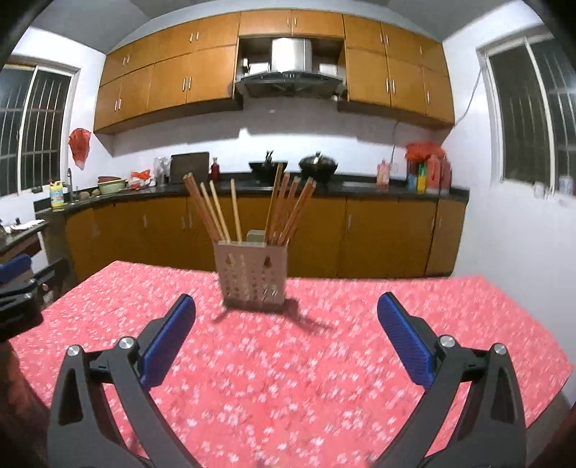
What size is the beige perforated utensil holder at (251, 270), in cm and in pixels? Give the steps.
Actual size ≈ 13.0 cm
Opposite edges: (218, 275), (286, 277)
Apparent size = √((286 - 218)² + (277 - 275)²) = 68 px
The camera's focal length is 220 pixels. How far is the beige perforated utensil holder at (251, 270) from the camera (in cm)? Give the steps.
Depth = focal length × actual size / apparent size = 220 × 13.0 / 68 = 42.1 cm
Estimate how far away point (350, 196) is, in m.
1.489
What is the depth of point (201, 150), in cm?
192.5
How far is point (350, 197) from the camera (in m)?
1.490
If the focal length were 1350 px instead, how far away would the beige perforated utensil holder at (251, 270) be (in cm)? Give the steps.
Depth = focal length × actual size / apparent size = 1350 × 13.0 / 68 = 258.1 cm
